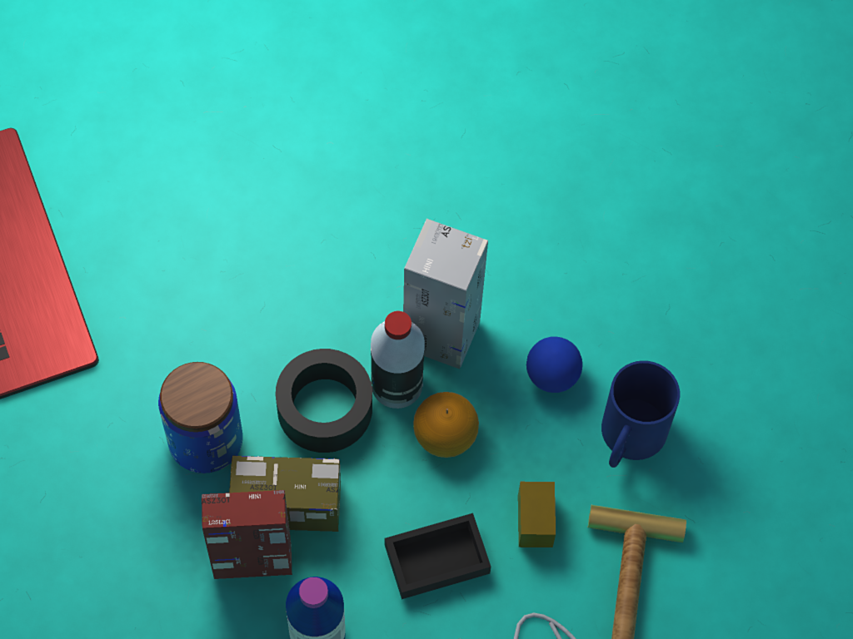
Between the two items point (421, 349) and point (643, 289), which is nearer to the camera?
point (421, 349)

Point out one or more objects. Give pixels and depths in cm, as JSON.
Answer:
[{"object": "ball", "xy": [554, 364], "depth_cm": 237.5}]

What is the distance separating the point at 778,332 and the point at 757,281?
0.07m

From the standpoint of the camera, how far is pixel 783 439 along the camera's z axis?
2.41 m

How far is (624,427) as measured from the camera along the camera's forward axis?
2.31 meters

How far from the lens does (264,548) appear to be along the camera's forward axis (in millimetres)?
2237

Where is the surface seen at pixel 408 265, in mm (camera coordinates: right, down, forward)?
(-20, -61, 2259)

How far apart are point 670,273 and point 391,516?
0.47 meters

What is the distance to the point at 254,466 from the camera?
230.2cm

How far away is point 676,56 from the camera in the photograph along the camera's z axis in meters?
2.64

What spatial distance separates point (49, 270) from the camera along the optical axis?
8.110 feet

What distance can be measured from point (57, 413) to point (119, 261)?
211 mm

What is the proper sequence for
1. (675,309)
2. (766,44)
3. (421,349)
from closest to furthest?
(421,349), (675,309), (766,44)

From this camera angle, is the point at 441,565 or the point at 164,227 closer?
the point at 441,565

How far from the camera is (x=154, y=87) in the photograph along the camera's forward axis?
260.1cm

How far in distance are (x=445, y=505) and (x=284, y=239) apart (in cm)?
39.9

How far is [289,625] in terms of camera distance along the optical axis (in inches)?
87.33

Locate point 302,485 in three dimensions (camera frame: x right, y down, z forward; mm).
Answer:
(-139, 187, 2294)
